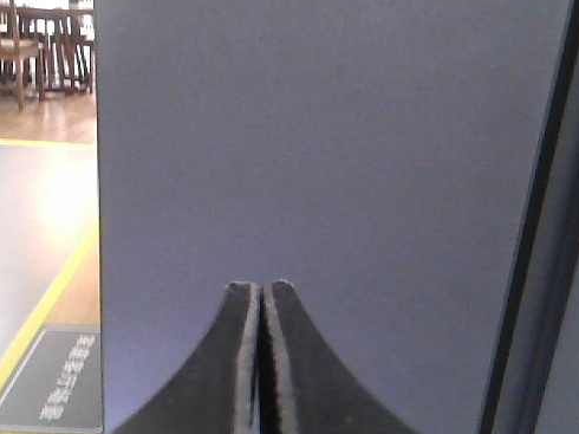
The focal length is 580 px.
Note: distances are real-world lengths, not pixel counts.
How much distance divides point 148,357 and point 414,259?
0.861 ft

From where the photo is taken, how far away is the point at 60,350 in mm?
1629

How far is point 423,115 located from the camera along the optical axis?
48.6 centimetres

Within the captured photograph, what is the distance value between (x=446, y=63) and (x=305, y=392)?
43.7 cm

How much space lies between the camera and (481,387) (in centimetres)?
58.7

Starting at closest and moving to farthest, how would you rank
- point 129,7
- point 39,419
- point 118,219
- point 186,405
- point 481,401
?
1. point 186,405
2. point 129,7
3. point 118,219
4. point 481,401
5. point 39,419

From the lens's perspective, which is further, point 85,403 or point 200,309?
point 85,403

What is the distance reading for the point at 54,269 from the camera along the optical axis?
2034 millimetres

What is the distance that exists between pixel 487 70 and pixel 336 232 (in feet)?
0.603

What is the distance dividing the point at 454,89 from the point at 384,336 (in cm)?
23.6

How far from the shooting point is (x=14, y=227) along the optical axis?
91.25 inches

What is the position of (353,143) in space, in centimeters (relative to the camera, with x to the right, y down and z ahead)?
(5.5, -6.2, 49.2)

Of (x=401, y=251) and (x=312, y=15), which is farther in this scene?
(x=401, y=251)

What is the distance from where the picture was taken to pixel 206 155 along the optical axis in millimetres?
489

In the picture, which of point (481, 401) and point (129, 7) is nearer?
point (129, 7)

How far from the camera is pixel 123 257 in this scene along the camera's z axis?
517 mm

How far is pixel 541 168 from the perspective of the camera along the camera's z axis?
0.508m

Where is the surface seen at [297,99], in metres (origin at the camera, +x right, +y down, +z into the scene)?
(0.006, -0.097, 0.476)

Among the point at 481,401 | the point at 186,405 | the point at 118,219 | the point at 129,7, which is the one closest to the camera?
the point at 186,405

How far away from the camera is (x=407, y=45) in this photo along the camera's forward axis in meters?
0.465

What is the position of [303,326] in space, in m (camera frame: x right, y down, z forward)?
(0.002, 0.018, 0.098)

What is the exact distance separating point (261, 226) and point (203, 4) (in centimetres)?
19.4

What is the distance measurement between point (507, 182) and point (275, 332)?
0.460 metres
